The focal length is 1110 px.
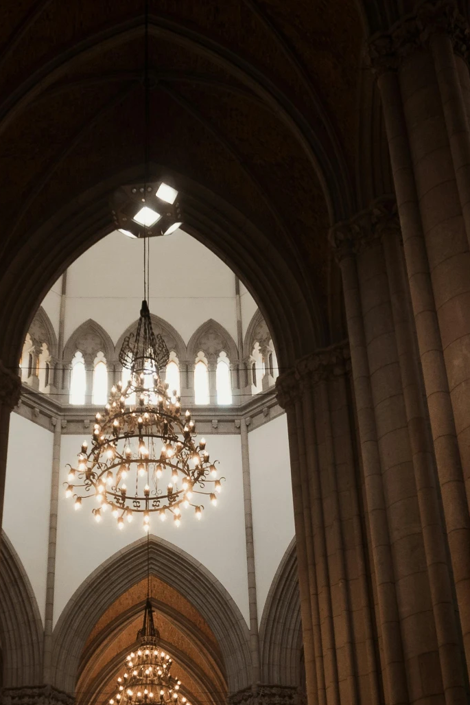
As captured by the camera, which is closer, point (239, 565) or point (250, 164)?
point (250, 164)

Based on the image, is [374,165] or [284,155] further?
[284,155]

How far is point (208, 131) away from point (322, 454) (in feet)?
23.3

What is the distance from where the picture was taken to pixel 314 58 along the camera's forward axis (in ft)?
64.1

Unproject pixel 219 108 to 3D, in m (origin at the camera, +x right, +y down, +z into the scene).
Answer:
(-0.32, -4.49, 21.94)

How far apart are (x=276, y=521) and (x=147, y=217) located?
13.6 meters

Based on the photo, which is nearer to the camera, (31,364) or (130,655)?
(130,655)

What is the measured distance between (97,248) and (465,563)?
987 inches

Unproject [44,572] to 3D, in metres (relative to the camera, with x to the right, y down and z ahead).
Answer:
(-5.44, 6.28, 31.15)

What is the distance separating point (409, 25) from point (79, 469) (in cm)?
958

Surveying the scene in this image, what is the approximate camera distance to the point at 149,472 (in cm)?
2426

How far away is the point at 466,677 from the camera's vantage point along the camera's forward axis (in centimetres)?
1183

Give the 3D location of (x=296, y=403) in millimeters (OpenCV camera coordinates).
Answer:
(1085, 919, 19913)

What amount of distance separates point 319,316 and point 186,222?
3646 millimetres

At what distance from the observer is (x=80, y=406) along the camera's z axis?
1310 inches

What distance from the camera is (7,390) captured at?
1950 cm

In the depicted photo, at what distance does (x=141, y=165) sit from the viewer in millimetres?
22848

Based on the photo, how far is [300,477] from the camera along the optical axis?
62.0 ft

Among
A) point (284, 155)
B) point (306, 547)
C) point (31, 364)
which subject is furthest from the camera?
point (31, 364)

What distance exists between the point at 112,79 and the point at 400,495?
10983 mm

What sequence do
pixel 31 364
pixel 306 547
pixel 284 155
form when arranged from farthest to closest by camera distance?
pixel 31 364 > pixel 284 155 > pixel 306 547

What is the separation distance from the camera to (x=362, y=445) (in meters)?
14.9

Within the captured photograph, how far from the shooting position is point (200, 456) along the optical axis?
20451mm
